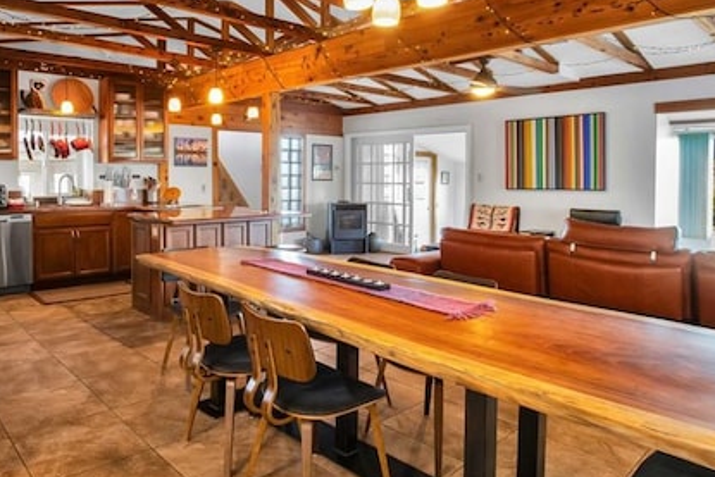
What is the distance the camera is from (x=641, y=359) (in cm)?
171

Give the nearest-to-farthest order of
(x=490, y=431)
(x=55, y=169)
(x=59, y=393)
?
(x=490, y=431), (x=59, y=393), (x=55, y=169)

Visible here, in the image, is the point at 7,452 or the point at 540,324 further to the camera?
the point at 7,452

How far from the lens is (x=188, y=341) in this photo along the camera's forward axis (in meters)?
2.67

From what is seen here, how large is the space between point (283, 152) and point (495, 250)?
536 centimetres

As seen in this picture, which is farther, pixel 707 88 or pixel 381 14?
pixel 707 88

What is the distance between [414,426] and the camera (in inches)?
118

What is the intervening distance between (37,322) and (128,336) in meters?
1.00

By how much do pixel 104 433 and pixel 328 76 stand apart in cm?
361

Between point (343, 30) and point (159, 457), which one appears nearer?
point (159, 457)

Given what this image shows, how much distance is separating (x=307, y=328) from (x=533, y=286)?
8.16ft

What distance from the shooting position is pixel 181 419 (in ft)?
9.54

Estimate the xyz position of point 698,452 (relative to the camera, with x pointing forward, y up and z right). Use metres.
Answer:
(1.24, -0.43, 0.68)

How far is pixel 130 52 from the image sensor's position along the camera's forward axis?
4.97 metres

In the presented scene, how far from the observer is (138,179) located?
269 inches

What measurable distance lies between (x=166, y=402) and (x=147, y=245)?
211cm

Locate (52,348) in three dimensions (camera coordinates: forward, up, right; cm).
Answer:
(387, -83, -230)

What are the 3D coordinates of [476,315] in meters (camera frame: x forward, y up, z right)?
(2.12, -0.28, 0.43)

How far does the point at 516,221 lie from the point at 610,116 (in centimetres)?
171

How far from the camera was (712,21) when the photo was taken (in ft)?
14.7

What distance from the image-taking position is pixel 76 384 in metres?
3.26

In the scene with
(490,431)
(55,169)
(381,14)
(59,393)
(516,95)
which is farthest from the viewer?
(516,95)

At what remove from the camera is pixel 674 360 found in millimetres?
1714
